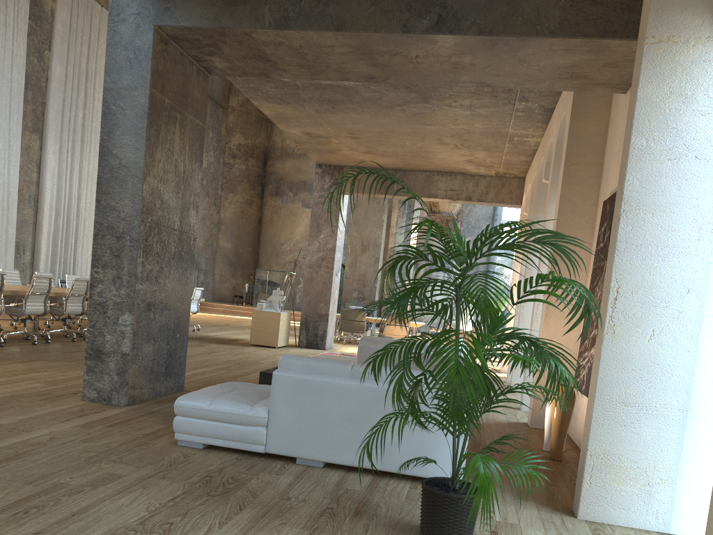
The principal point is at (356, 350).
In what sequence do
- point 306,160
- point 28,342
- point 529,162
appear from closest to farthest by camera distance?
point 28,342, point 529,162, point 306,160

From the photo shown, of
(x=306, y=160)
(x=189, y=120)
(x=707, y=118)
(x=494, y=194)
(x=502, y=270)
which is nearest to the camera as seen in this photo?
(x=707, y=118)

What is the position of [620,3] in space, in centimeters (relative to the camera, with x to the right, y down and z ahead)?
(194, -254, 450)

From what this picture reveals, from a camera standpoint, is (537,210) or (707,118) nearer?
(707,118)

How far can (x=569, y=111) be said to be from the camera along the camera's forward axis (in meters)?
6.34

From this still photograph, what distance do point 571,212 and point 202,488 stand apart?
4.73 metres

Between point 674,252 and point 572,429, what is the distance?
9.93 ft

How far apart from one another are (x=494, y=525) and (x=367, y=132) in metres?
7.95

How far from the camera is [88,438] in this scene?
14.0 ft

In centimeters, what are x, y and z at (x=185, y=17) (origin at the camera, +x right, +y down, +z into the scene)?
(-143, -278, 510)

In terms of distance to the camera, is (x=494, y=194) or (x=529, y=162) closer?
(x=529, y=162)

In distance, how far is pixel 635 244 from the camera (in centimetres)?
350

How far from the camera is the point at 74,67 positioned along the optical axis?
1663cm

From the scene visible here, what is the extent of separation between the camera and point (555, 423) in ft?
16.7

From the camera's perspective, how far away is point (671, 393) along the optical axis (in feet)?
11.5

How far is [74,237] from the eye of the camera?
57.6 feet

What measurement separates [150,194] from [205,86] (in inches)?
60.2

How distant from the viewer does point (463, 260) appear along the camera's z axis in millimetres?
3051

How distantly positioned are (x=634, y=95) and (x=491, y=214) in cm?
1536

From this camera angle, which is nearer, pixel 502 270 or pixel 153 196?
pixel 153 196

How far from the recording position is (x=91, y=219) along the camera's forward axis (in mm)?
18163

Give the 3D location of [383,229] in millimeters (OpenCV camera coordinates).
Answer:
(859, -3867, 19604)

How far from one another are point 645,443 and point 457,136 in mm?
7190
